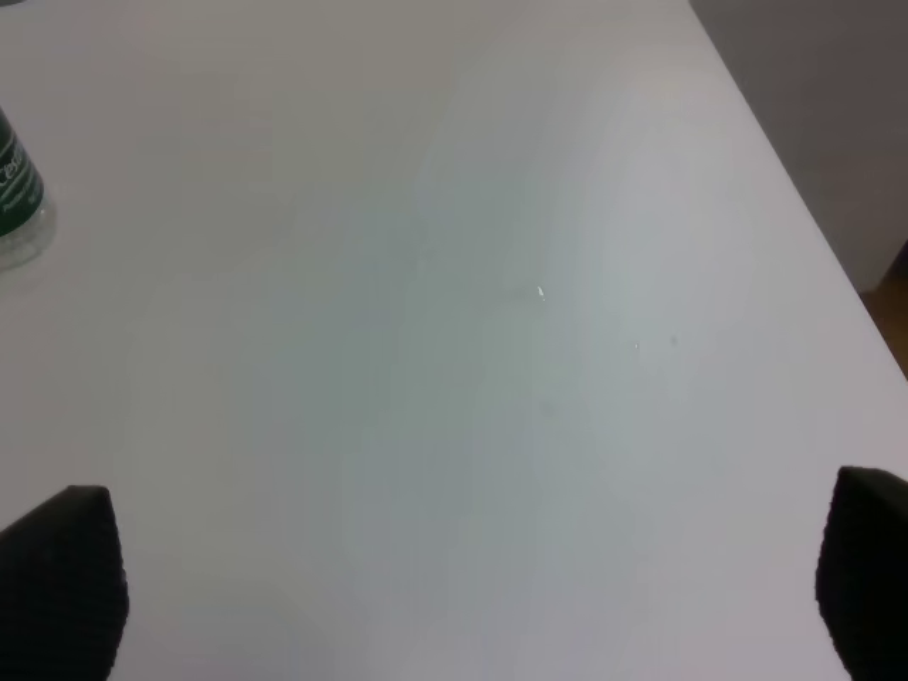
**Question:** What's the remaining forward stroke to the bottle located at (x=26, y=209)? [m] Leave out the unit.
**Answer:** 0.35

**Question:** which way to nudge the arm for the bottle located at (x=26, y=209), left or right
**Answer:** left

